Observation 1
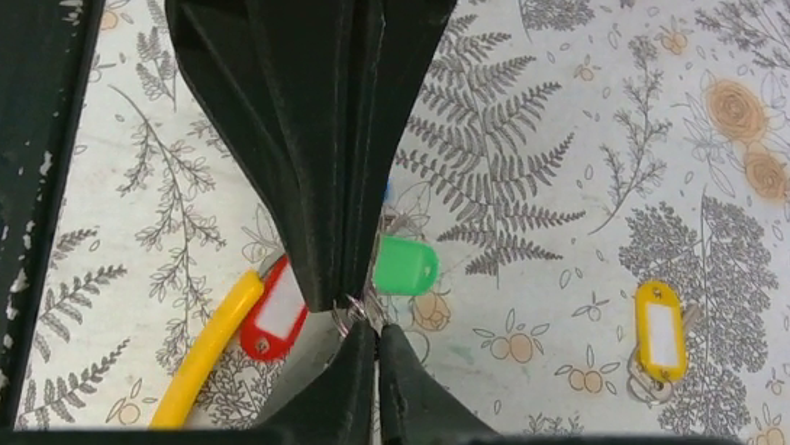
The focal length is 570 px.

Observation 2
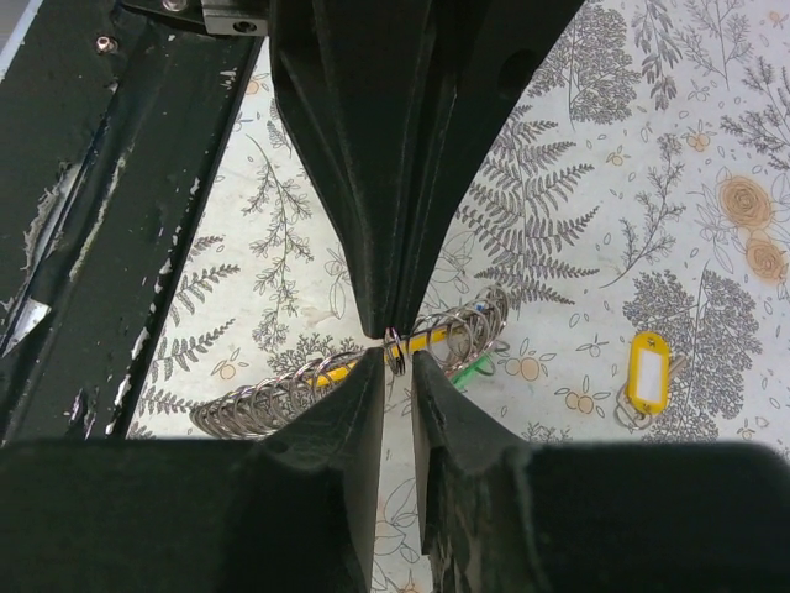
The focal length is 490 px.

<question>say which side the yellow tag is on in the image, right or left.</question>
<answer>Right.</answer>
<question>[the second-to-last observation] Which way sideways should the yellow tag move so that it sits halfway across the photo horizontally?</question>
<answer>Left.</answer>
